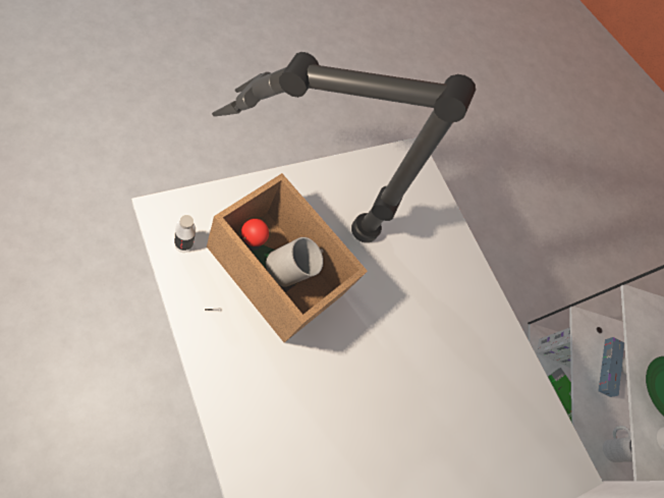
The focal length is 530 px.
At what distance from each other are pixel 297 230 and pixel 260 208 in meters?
0.107

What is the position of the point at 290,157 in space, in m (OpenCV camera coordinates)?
(-0.173, -0.382, 2.206)

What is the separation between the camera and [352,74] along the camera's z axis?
980mm

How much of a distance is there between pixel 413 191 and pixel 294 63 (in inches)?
25.64

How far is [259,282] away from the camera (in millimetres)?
1147

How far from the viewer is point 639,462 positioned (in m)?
1.567

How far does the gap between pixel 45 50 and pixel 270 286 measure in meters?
1.652

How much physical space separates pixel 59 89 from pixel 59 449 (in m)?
1.349

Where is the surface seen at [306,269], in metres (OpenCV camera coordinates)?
(-0.061, 0.047, 1.233)

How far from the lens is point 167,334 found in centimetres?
176.5

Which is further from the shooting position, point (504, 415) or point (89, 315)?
point (89, 315)

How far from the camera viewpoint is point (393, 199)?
1.240 m

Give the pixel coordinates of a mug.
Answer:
(302, 258)

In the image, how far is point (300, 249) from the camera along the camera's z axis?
1.228 m

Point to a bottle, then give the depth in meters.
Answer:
[184, 234], 1.168 meters

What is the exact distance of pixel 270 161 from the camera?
2168mm

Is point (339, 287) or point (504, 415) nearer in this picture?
point (339, 287)

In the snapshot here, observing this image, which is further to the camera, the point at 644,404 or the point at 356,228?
the point at 644,404

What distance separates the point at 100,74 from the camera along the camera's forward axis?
208.5 cm
